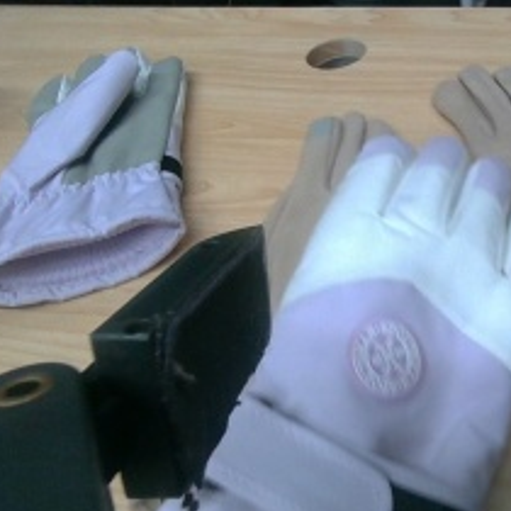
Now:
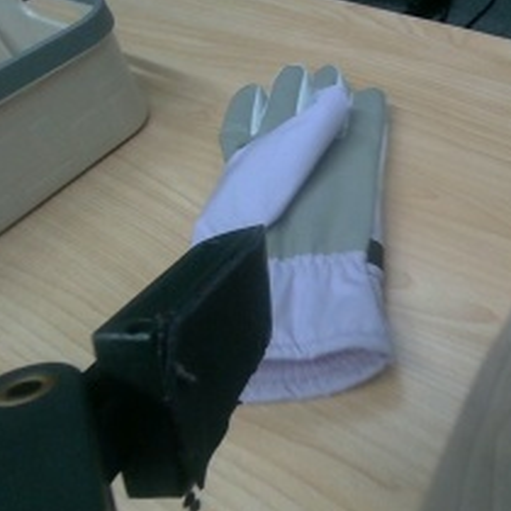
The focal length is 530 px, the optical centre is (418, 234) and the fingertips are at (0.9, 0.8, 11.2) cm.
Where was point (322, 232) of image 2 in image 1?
[121, 159]
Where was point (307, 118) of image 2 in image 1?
[97, 77]
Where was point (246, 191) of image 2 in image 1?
[47, 141]
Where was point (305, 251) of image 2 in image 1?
[103, 172]
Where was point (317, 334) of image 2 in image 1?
[109, 217]
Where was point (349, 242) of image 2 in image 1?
[144, 159]
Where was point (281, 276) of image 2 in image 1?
[81, 193]
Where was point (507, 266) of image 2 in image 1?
[291, 157]
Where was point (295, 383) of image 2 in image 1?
[106, 272]
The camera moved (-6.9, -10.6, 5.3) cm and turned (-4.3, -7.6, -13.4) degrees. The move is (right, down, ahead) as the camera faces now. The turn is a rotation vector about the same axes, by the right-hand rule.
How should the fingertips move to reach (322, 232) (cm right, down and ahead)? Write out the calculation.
Same point in image 1: (121, 159)
Lens distortion: small
With the camera's turn undone = (121, 159) rotated by (4.3, 7.6, 13.4) degrees = (231, 67)
Shift in y = 67 − 232 = -165 px
Pixels from centre = 67 − 234 = -167 px
Depth = (focal length × move down − pixels from centre × move ahead) / shift = (530 × (-10.6) − (-167) × 5.3) / (-165) = (-5618 − (-885.1)) / (-165) = -4732.9 / (-165) = 28.7 cm
Right of the camera = (x − centre x) × depth / focal length = (322 − 418) × 28.7 / 530 = -5.2 cm
Down from the camera = (y − centre y) × depth / focal length = (232 − 234) × 28.7 / 530 = -0.1 cm
Offset = (right, down, depth) − fingertips = (-5.2, -0.1, 28.7) − (0.9, 0.8, 11.2) = (-6.1, -0.9, 17.5) cm
Would closing now pinch that exact spot? no
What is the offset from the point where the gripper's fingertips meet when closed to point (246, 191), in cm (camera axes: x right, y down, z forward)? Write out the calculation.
Same point in image 1: (47, 141)
Lens distortion: small
With the camera's turn undone = (47, 141) rotated by (4.3, 7.6, 13.4) degrees = (170, 37)
Shift in y = 37 − 191 = -154 px
Pixels from centre = 37 − 234 = -197 px
Depth = (focal length × move down − pixels from centre × move ahead) / shift = (530 × (-10.6) − (-197) × 5.3) / (-154) = (-5618 − (-1044.1)) / (-154) = -4573.9 / (-154) = 29.7 cm
Right of the camera = (x − centre x) × depth / focal length = (246 − 418) × 29.7 / 530 = -9.6 cm
Down from the camera = (y − centre y) × depth / focal length = (191 − 234) × 29.7 / 530 = -2.4 cm
Offset = (right, down, depth) − fingertips = (-9.6, -2.4, 29.7) − (0.9, 0.8, 11.2) = (-10.5, -3.2, 18.5) cm
Would closing now pinch that exact spot? no
